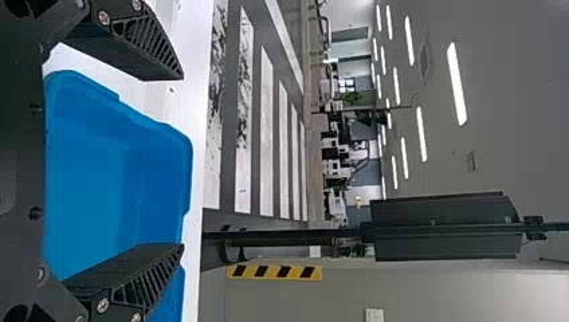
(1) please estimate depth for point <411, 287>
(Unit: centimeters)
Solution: Approximately 207.4 cm.
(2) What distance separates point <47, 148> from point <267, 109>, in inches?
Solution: I'd say 142.1 in.
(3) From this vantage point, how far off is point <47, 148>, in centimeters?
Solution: It's about 31.6 cm away.
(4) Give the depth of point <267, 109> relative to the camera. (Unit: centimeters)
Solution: It's 386.5 cm away.
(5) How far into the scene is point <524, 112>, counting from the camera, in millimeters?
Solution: Its depth is about 2721 mm.
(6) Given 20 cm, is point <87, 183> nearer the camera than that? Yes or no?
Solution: No.
